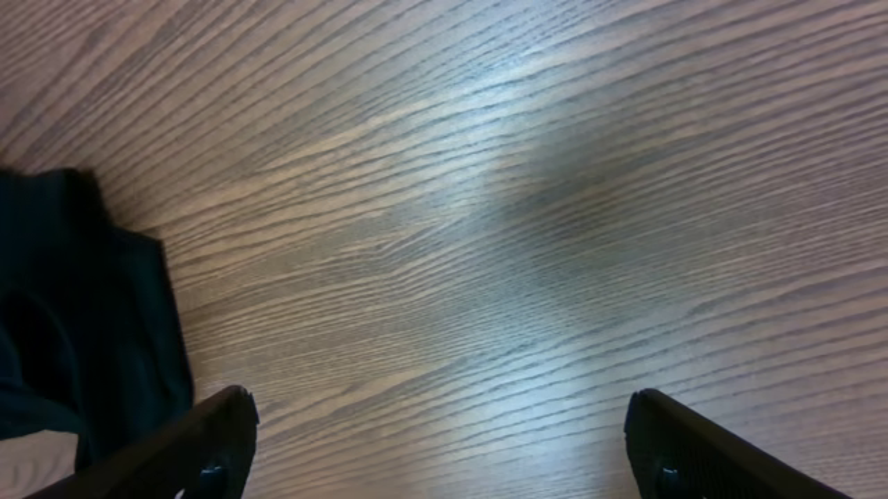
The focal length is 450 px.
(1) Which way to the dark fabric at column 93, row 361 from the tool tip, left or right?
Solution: left
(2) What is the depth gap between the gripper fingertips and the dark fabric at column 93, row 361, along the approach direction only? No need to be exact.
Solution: 7 inches
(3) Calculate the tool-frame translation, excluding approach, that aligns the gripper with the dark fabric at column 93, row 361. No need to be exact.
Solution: 10 inches left, 5 inches down
